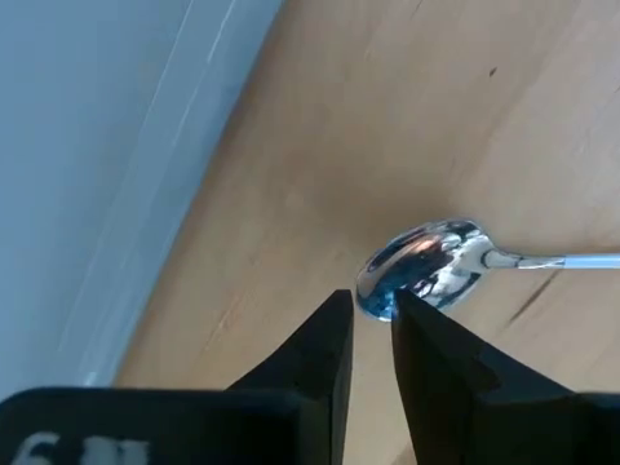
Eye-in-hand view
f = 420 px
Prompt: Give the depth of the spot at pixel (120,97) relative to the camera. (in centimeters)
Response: 12 centimetres

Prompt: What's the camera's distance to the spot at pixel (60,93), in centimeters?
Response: 12 centimetres

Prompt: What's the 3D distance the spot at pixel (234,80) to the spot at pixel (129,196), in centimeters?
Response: 5 centimetres

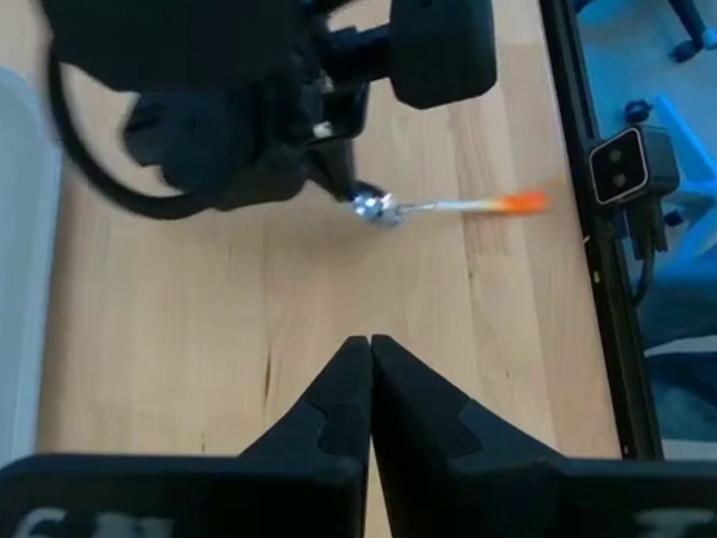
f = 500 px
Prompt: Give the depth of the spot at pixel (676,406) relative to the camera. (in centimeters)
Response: 91 centimetres

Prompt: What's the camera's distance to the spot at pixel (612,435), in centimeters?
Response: 35 centimetres

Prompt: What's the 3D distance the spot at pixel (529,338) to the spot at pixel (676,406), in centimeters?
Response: 73 centimetres

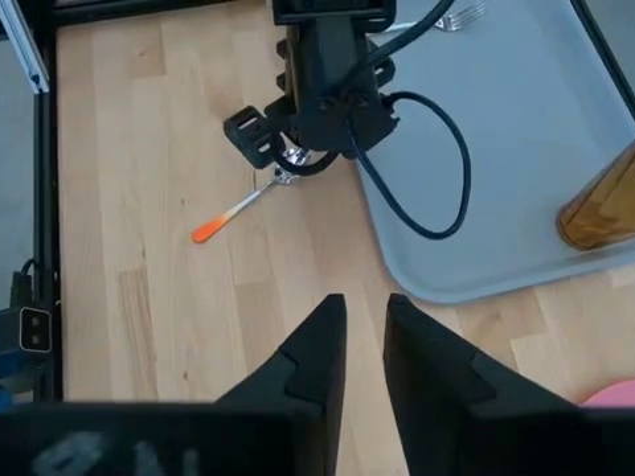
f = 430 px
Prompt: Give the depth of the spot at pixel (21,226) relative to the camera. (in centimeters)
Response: 52 centimetres

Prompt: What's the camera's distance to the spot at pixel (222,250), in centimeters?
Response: 50 centimetres

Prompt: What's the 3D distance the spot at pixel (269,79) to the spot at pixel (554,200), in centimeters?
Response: 40 centimetres

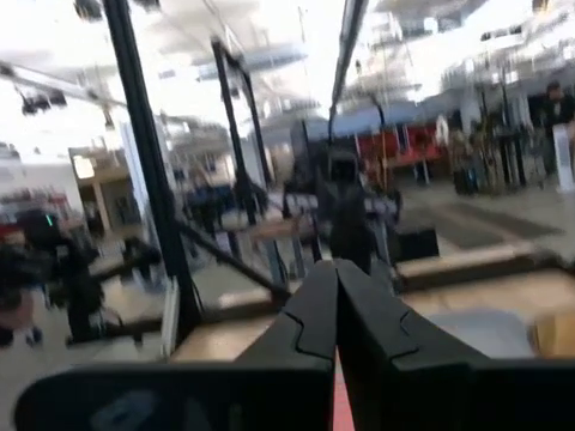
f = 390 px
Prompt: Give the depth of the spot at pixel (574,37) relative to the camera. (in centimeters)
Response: 458 centimetres

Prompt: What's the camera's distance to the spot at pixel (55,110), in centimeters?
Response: 474 centimetres

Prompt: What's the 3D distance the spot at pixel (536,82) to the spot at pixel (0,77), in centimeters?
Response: 633 centimetres

